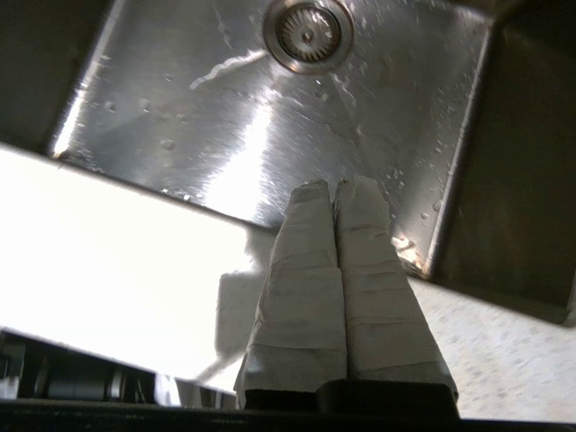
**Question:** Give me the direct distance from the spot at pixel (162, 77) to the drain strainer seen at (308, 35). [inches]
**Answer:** 7.6 in.

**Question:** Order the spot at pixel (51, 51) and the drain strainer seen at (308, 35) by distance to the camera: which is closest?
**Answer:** The spot at pixel (51, 51).

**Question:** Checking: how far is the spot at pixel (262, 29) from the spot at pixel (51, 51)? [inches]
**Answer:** 9.6 in.

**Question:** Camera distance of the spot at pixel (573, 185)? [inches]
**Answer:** 12.2 in.

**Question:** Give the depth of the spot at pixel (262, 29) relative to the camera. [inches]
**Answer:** 19.5 in.

